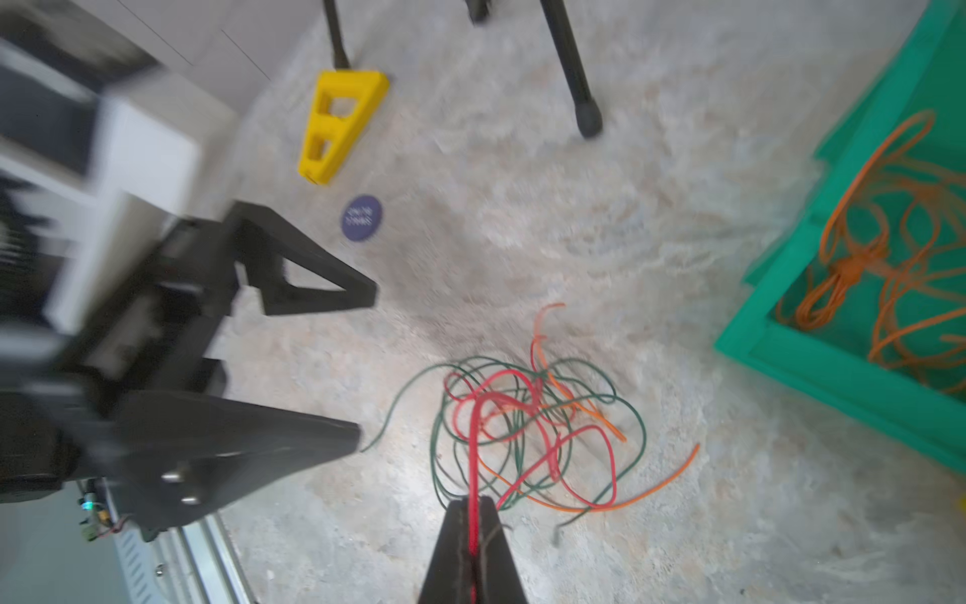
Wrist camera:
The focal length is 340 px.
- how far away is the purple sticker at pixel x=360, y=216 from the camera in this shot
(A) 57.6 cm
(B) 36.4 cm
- (B) 36.4 cm
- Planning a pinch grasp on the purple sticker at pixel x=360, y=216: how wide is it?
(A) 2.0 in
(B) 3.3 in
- (A) 2.0 in
